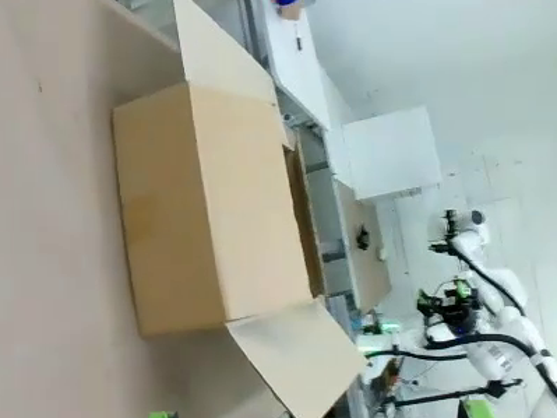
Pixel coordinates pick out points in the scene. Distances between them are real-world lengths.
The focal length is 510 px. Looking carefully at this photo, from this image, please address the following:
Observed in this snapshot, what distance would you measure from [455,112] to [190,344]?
3.091 m

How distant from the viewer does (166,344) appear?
0.539 meters

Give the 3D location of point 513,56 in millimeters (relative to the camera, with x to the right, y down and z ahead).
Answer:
(1446, -977, 2841)

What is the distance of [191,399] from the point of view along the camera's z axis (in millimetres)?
555

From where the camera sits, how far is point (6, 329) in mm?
338

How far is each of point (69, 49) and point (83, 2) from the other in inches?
3.12

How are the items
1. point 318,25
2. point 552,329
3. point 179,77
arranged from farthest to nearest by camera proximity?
1. point 552,329
2. point 318,25
3. point 179,77

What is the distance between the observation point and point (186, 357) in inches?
22.37

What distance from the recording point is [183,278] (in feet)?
1.577

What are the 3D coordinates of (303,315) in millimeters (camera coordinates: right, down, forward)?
(34, 143, 675)

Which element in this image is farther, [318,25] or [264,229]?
[318,25]

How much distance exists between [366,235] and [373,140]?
0.483 meters

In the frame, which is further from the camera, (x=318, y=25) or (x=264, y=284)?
(x=318, y=25)

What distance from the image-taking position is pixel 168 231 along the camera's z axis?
1.610 feet

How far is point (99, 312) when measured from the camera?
447mm

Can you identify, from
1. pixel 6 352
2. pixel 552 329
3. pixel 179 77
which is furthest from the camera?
pixel 552 329

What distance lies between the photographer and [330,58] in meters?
2.639

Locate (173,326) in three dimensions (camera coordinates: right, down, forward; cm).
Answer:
(-10.3, 11.4, 48.1)

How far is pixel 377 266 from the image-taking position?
2628 millimetres

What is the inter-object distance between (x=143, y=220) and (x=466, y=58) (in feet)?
9.199

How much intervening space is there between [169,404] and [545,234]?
3.148 m

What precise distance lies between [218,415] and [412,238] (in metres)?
2.860

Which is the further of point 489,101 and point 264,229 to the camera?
point 489,101
